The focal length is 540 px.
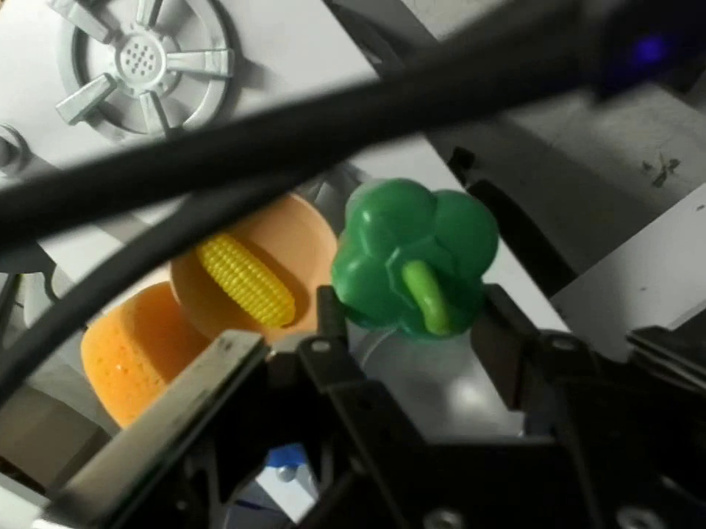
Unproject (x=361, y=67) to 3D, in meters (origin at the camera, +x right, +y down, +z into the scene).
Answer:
(0.006, -0.139, 0.382)

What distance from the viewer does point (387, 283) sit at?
0.487 ft

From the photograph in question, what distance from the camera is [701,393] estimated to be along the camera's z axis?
0.361 ft

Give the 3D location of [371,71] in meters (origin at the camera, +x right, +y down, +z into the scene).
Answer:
(0.013, -0.136, 0.383)

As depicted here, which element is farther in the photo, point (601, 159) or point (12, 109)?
point (601, 159)

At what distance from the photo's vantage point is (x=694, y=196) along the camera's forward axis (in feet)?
2.21

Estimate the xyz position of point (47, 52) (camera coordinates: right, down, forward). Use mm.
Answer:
(-231, -161, 395)

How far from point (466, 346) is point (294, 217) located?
0.623 ft

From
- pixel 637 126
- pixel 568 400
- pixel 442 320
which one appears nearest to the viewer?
pixel 568 400

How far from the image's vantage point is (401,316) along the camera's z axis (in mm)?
151

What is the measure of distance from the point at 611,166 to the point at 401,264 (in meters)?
1.26

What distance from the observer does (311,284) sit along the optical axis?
15.30 inches

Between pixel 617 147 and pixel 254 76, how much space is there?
1085mm

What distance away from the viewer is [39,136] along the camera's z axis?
16.31 inches

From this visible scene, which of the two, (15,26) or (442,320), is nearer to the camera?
(442,320)

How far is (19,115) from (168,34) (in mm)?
144

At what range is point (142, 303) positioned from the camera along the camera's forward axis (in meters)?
0.36

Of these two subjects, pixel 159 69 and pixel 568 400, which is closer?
pixel 568 400

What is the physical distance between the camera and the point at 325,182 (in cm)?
39.1

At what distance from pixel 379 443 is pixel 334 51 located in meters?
0.34

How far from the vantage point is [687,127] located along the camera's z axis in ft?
4.00

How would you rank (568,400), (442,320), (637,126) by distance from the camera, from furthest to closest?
(637,126) > (442,320) > (568,400)

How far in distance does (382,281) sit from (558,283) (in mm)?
731
